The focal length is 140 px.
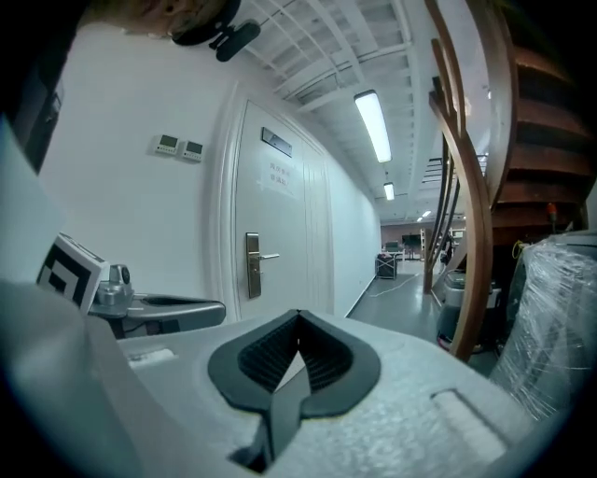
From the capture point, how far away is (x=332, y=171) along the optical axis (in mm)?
1538

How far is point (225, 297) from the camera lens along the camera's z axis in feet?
1.801

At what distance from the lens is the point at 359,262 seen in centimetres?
221.9

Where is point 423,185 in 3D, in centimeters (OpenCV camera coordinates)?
(289.8, -123.8, 254.9)

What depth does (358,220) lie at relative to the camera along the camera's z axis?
2271mm

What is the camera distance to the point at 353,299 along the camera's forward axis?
194.3 centimetres

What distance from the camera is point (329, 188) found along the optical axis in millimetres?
1354

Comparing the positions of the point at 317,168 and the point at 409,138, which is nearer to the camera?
the point at 317,168

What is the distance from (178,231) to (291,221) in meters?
0.644

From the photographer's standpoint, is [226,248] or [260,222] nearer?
[226,248]

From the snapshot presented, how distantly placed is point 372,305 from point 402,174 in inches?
107.05

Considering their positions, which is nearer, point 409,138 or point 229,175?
point 229,175

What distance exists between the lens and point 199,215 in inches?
19.20

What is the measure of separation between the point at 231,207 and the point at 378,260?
3.734 meters

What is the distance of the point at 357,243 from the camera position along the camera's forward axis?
2.166 metres

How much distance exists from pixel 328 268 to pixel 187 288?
3.708 ft

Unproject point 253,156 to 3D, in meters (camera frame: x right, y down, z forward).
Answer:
(-0.252, -0.455, 0.700)
